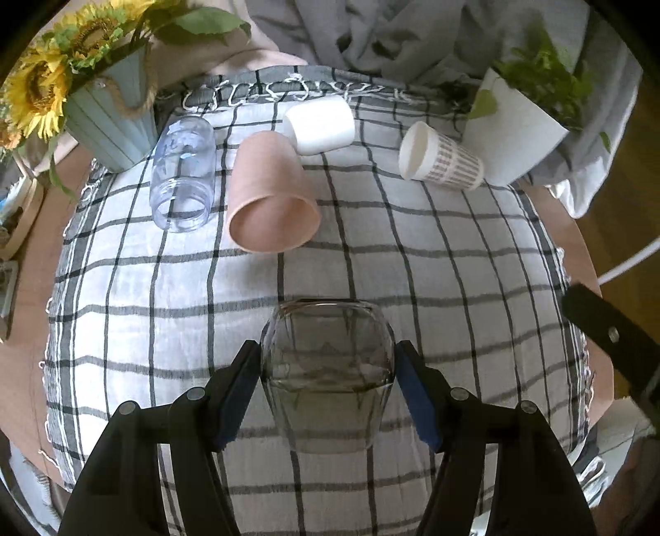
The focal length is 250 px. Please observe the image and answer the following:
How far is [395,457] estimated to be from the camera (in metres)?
0.165

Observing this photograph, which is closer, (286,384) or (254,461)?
(286,384)

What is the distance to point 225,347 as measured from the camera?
186 mm

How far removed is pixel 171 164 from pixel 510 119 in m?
0.375

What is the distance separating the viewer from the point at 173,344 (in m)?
0.180

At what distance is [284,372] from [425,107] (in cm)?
45.4

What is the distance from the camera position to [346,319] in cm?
11.0

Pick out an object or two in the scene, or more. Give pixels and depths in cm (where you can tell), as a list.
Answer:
- cloth (433, 264): 23.6 cm
- glass (325, 371)

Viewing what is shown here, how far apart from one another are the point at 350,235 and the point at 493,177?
259 millimetres

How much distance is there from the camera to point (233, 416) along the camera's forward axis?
7.1 centimetres

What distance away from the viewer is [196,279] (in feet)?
0.663

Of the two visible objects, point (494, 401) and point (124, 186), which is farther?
point (124, 186)

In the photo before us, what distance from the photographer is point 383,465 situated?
16.2 cm

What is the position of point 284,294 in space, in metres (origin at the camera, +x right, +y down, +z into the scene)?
(-0.035, 0.012, 0.207)

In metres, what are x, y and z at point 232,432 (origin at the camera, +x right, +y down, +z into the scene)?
(-0.030, 0.049, 0.067)

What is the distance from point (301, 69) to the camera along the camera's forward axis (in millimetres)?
300

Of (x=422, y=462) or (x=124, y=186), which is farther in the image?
(x=124, y=186)

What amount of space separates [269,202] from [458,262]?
0.198m
